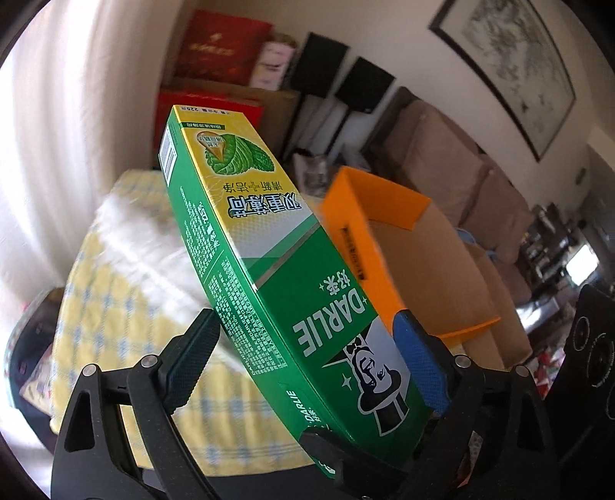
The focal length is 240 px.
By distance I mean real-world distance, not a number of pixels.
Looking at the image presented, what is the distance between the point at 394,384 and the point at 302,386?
44 mm

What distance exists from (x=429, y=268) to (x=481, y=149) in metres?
1.27

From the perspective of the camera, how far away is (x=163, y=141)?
126 mm

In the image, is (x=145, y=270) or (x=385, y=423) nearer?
(x=385, y=423)

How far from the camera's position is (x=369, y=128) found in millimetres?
1079

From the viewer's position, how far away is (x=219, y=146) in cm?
11.3

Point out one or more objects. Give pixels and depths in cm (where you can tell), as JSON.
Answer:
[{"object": "open orange cardboard box", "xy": [384, 245]}, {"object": "yellow checked tablecloth", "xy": [96, 308]}, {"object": "blurred white duster", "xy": [145, 238], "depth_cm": 17.9}]

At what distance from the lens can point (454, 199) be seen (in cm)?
102.2

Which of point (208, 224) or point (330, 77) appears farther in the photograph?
point (330, 77)

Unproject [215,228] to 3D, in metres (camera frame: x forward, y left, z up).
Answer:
(0.094, 0.038, 0.008)

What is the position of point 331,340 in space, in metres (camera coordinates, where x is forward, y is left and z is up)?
(0.086, -0.010, -0.035)

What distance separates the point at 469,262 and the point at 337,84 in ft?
2.96

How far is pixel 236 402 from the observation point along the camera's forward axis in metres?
0.18

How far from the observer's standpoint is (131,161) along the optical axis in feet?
1.33

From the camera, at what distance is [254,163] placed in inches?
4.69

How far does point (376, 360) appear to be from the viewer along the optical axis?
90 millimetres

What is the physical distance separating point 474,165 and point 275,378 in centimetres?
141.7

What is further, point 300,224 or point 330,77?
point 330,77
